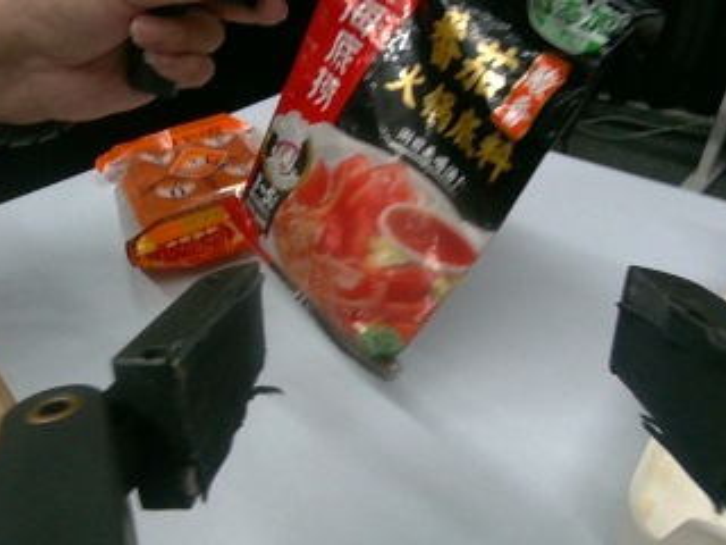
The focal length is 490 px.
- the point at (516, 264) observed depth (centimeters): 38.1
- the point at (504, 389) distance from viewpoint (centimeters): 29.3
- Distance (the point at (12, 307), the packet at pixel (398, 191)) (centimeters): 33.9
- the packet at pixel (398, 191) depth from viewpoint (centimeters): 23.4
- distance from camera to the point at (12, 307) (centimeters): 39.7
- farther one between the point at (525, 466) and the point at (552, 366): point at (552, 366)
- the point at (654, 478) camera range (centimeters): 23.3
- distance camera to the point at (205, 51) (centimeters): 26.7
